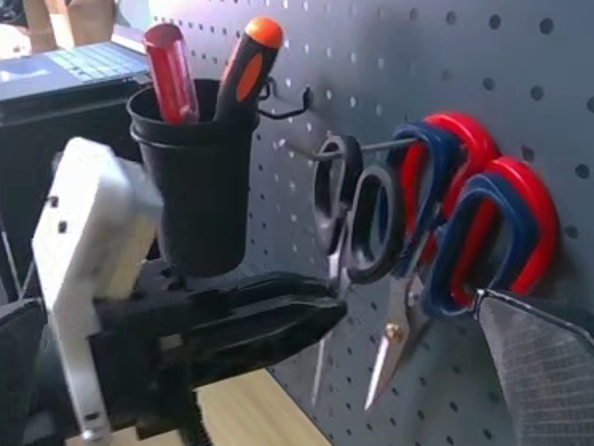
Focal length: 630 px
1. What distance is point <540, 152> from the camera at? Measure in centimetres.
Approx. 26.6 centimetres
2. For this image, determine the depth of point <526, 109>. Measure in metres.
Approx. 0.268 metres
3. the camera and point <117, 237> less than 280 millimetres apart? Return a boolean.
True
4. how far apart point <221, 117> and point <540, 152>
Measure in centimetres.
Approx. 17.2 centimetres
